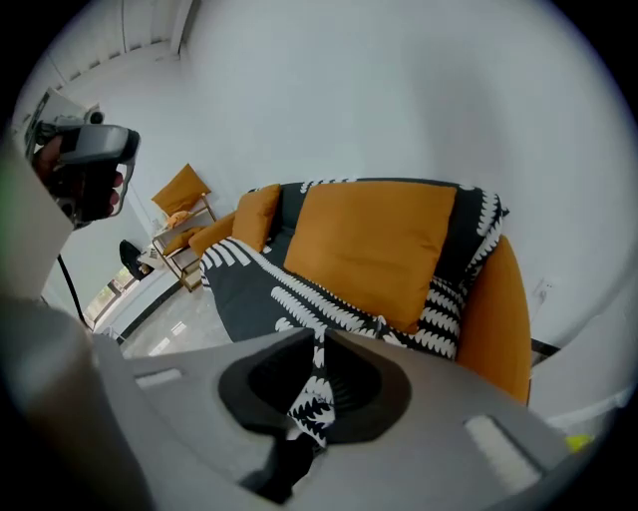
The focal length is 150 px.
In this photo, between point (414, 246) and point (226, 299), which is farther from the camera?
point (226, 299)

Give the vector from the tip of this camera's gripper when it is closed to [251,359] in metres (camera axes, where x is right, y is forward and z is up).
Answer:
(-0.026, -0.045, 0.001)

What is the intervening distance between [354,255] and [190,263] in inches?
75.40

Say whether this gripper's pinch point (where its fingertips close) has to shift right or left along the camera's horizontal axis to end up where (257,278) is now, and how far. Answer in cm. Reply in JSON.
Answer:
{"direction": "left", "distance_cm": 26.4}

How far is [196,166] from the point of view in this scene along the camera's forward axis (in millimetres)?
1231

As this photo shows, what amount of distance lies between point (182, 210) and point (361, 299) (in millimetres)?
1878

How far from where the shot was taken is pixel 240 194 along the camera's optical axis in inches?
54.79

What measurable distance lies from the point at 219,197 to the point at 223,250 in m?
0.990

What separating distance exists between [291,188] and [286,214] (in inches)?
6.08

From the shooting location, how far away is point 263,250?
826 mm

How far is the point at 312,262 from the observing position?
0.504 metres

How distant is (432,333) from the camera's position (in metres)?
0.294

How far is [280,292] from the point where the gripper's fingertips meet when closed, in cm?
44.7

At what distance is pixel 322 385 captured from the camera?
27.3 centimetres

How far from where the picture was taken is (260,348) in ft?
0.238

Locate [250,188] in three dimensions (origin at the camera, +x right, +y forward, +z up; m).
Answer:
(-0.599, 1.190, 0.572)

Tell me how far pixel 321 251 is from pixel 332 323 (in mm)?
224

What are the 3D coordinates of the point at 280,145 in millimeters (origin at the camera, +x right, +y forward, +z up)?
(-209, 699, 586)

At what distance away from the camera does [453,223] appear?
1.086ft

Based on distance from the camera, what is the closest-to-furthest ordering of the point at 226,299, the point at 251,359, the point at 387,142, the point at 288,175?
1. the point at 251,359
2. the point at 387,142
3. the point at 226,299
4. the point at 288,175

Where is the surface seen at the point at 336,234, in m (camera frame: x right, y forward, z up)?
(0.053, 0.461, 0.060)

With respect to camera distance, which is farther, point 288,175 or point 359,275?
point 288,175

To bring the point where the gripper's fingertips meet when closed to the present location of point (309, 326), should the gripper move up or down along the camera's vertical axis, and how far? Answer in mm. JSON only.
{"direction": "down", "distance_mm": 151}

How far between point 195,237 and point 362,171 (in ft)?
4.114

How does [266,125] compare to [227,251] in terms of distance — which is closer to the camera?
[266,125]

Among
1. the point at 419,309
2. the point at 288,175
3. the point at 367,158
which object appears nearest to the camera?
the point at 419,309

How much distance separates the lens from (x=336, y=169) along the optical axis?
0.598 m
